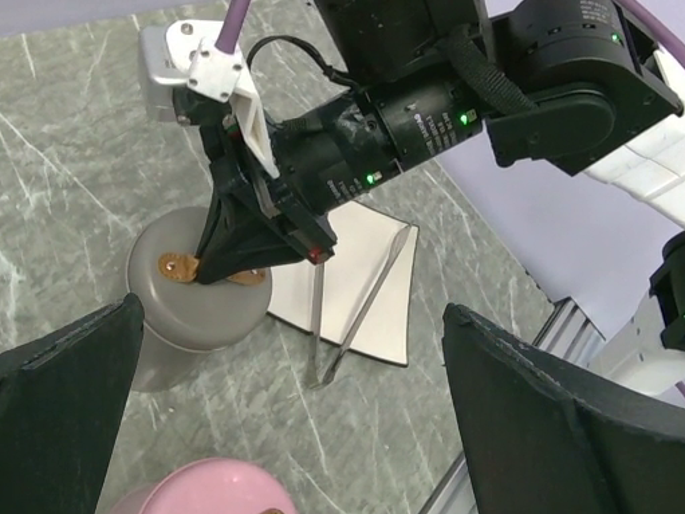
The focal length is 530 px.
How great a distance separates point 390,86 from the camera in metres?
0.27

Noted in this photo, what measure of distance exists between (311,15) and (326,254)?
698 mm

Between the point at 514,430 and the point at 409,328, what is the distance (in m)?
0.60

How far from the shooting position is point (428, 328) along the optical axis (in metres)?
0.71

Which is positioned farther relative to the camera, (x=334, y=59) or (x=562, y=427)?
(x=334, y=59)

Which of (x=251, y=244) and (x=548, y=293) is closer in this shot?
(x=251, y=244)

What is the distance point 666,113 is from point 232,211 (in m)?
0.22

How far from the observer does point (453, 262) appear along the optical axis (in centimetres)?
79.6

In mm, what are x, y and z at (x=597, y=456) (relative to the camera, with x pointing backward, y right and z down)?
(-71, 34, 26)

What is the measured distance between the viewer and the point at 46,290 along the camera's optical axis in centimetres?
47.4

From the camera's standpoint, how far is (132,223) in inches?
21.62

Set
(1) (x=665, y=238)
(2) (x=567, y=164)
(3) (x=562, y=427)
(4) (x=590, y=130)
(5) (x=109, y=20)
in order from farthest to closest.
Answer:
1. (1) (x=665, y=238)
2. (5) (x=109, y=20)
3. (2) (x=567, y=164)
4. (4) (x=590, y=130)
5. (3) (x=562, y=427)

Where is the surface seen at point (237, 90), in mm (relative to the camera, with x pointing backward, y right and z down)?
(-221, -45, -71)

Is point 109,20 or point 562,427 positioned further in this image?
point 109,20

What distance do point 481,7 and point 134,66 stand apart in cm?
52.4

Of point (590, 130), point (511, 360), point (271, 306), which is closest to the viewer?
point (511, 360)

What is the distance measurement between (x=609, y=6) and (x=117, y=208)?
0.47 metres

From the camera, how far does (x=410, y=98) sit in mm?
271

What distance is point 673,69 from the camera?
0.27 m

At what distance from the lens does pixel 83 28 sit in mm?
626

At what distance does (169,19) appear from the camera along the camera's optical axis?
709 millimetres

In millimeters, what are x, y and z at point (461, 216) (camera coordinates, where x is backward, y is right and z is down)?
(-855, 191, -65)
